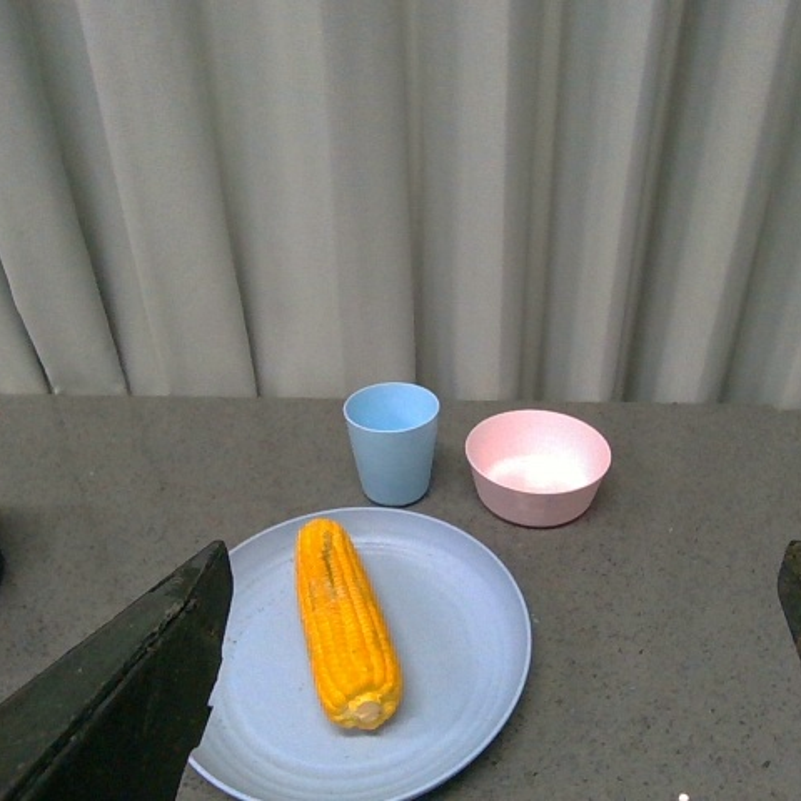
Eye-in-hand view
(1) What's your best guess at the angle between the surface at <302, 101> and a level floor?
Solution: 86°
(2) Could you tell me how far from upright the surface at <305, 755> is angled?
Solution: 86°
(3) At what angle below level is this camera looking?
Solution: 29°
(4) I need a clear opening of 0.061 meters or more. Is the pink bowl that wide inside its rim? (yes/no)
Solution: Yes
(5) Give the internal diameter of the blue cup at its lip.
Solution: 0.073 meters
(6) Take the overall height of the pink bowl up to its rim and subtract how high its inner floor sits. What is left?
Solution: 0.043 meters
